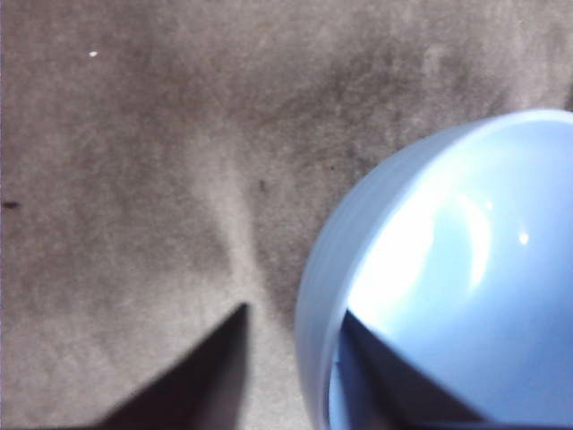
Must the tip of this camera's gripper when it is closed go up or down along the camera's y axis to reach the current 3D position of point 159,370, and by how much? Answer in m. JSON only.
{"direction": "down", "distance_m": 0.023}

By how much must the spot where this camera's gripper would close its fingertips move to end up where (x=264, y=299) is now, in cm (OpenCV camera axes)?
(-1.2, 0.2, 2.8)

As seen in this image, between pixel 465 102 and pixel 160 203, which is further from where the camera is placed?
pixel 465 102

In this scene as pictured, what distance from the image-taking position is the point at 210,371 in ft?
0.272

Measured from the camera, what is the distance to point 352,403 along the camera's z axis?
9.4 cm

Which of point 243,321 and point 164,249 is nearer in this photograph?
point 243,321

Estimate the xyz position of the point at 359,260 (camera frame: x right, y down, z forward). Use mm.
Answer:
(15, 10, 91)

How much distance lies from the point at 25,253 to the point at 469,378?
6.34 inches

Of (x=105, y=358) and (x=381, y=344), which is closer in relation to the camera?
(x=381, y=344)

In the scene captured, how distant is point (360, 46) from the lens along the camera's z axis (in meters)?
0.146

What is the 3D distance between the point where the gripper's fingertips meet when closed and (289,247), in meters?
0.033

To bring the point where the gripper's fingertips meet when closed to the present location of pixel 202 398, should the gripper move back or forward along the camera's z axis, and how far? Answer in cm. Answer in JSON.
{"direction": "back", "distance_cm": 4.9}

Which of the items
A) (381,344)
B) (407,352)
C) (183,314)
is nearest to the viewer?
(381,344)

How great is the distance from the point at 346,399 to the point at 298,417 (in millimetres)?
80

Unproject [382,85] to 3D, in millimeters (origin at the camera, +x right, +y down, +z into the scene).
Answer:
(34, -49, 153)

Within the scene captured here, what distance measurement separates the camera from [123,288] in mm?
129

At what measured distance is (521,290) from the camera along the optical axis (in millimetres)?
164

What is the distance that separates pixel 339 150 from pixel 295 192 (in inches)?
0.90

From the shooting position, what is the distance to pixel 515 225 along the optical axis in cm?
15.8

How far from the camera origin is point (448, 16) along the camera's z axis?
0.159 meters

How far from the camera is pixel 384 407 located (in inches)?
2.80

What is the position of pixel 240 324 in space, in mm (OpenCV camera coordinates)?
(-14, 28, 105)

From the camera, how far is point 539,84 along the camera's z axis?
0.611ft

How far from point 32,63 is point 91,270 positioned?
0.060 metres

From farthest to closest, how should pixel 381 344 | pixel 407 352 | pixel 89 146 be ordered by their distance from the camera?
pixel 407 352 > pixel 89 146 > pixel 381 344

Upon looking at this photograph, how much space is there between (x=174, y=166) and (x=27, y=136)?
0.039 meters

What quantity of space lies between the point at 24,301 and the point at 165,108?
7.0 centimetres
